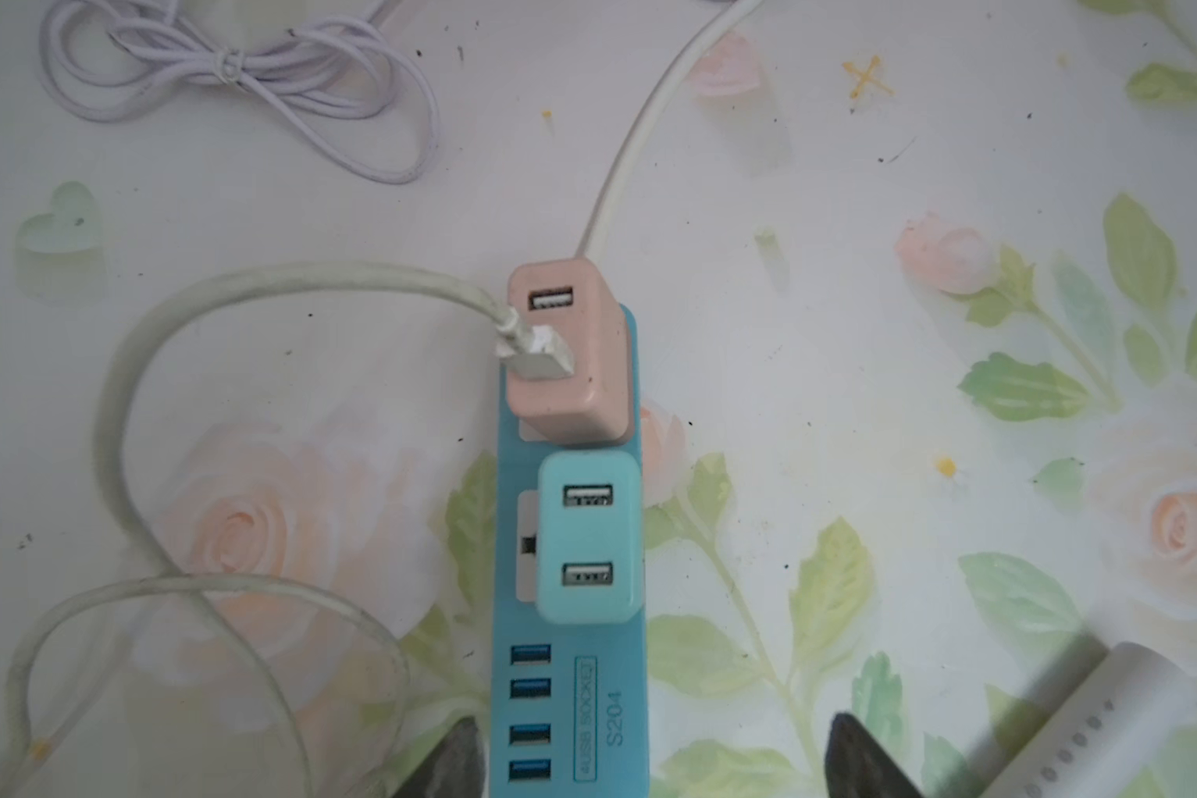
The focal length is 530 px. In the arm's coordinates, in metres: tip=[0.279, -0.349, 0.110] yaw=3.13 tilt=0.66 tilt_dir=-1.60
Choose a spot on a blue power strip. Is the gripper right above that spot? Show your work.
Blue power strip: pixel (625, 671)
Spot straight below the gripper: (657, 652)
Gap right in the image ≈ -0.010 m
Gap up in the image ≈ 0.000 m
Image right, in the arm's axes = (cos(yaw), sin(yaw)) = (cos(3.13), sin(3.13)) = (-1.000, 0.012)
Image up, in the arm's axes = (-sin(yaw), cos(yaw)) = (-0.012, -1.000)
Move = gap right · image right + gap up · image up = -0.010 · (-1.000, 0.012) + 0.000 · (-0.012, -1.000) = (0.010, 0.000) m
New position = tip + move = (0.279, -0.349) + (0.010, 0.000) = (0.289, -0.349) m
Length of the move = √(0.010² + 0.000²) = 0.010 m
Lined up (within 0.02 m)? 0.010 < 0.02, so yes
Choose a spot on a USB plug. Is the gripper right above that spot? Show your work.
USB plug: pixel (531, 363)
Spot straight below the gripper: (657, 652)
Gap right in the image ≈ -0.031 m
Gap up in the image ≈ 0.075 m
Image right, in the arm's axes = (cos(yaw), sin(yaw)) = (cos(3.13), sin(3.13)) = (-1.000, 0.012)
Image up, in the arm's axes = (-sin(yaw), cos(yaw)) = (-0.012, -1.000)
Move = gap right · image right + gap up · image up = -0.031 · (-1.000, 0.012) + 0.075 · (-0.012, -1.000) = (0.030, -0.075) m
New position = tip + move = (0.279, -0.349) + (0.030, -0.075) = (0.309, -0.424) m
Length of the move = √(0.030² + (-0.075)²) = 0.081 m
Lined up (within 0.02 m)? 0.081 ≥ 0.02, so no
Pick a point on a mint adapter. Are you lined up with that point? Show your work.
Mint adapter: pixel (587, 537)
Spot straight below the gripper: (657, 652)
Gap right in the image ≈ -0.017 m
Gap up in the image ≈ 0.037 m
Image right, in the arm's axes = (cos(yaw), sin(yaw)) = (cos(3.13), sin(3.13)) = (-1.000, 0.012)
Image up, in the arm's axes = (-sin(yaw), cos(yaw)) = (-0.012, -1.000)
Move = gap right · image right + gap up · image up = -0.017 · (-1.000, 0.012) + 0.037 · (-0.012, -1.000) = (0.017, -0.037) m
New position = tip + move = (0.279, -0.349) + (0.017, -0.037) = (0.296, -0.386) m
Length of the move = √(0.017² + (-0.037)²) = 0.041 m
Lined up (within 0.02 m)? 0.041 ≥ 0.02, so no
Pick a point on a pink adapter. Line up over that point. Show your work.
Pink adapter: pixel (587, 397)
Spot straight below the gripper: (657, 652)
Gap right in the image ≈ -0.019 m
Gap up in the image ≈ 0.070 m
Image right, in the arm's axes = (cos(yaw), sin(yaw)) = (cos(3.13), sin(3.13)) = (-1.000, 0.012)
Image up, in the arm's axes = (-sin(yaw), cos(yaw)) = (-0.012, -1.000)
Move = gap right · image right + gap up · image up = -0.019 · (-1.000, 0.012) + 0.070 · (-0.012, -1.000) = (0.018, -0.070) m
New position = tip + move = (0.279, -0.349) + (0.018, -0.070) = (0.297, -0.419) m
Length of the move = √(0.018² + (-0.070)²) = 0.072 m
Lined up before moving (within 0.02 m)? 0.072 ≥ 0.02, so no
